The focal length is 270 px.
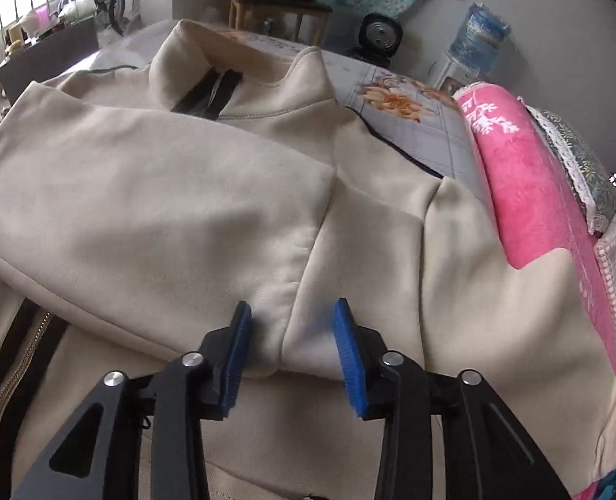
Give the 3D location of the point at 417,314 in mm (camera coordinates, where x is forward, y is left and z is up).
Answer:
(130, -57, -33)

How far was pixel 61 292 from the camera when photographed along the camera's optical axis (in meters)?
0.093

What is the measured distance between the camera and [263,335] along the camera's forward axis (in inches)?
4.42

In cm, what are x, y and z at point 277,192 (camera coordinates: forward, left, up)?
(15.1, 1.7, 3.3)

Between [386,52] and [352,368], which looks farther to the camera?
[386,52]

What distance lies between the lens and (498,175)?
0.266 metres

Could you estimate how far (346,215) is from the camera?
0.497ft

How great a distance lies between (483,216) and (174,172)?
0.739 ft

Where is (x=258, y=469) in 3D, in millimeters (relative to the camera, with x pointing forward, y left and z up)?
(91, 20, -99)

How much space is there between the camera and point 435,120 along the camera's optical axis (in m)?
0.271

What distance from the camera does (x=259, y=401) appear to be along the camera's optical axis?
0.351 feet

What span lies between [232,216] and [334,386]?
0.103 meters

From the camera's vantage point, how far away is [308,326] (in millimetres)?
116

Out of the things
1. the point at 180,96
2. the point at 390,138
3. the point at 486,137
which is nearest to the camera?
the point at 180,96

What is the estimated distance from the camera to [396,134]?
239mm

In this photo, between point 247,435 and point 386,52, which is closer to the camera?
point 247,435

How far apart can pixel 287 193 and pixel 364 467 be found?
0.499 feet

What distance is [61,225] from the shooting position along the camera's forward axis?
114mm

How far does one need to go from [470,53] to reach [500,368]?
1605 millimetres

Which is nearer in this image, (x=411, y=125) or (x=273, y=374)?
(x=273, y=374)

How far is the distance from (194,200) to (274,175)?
4.9cm

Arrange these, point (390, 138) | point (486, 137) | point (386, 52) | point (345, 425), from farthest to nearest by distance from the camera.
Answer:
1. point (386, 52)
2. point (486, 137)
3. point (390, 138)
4. point (345, 425)

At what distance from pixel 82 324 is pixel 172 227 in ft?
0.241
